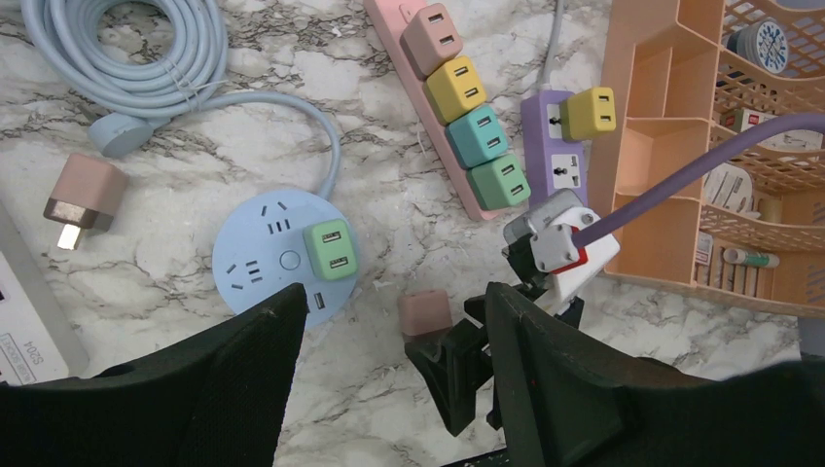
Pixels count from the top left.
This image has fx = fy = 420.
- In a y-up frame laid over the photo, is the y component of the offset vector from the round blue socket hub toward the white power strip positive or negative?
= negative
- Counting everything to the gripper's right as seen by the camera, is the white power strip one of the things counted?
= no
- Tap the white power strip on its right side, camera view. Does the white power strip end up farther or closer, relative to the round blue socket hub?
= farther
